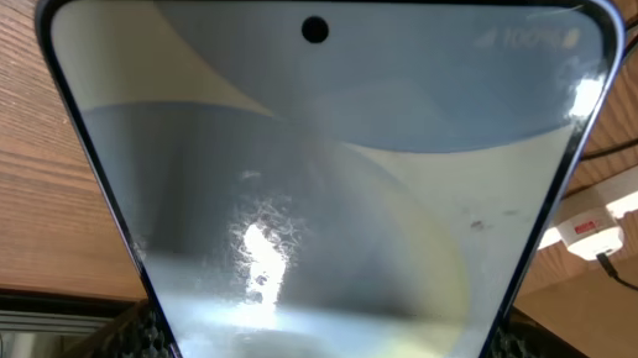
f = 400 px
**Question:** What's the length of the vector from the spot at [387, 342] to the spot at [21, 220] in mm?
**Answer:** About 290 millimeters

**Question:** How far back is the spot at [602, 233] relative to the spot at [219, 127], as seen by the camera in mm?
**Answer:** About 307 millimeters

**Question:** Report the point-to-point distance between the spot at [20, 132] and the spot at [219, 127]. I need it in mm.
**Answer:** About 208 millimeters

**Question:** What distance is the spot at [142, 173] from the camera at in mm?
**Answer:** About 68 millimeters

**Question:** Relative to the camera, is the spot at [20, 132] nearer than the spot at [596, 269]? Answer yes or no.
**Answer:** Yes

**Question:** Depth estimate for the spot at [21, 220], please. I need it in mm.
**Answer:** About 279 millimeters

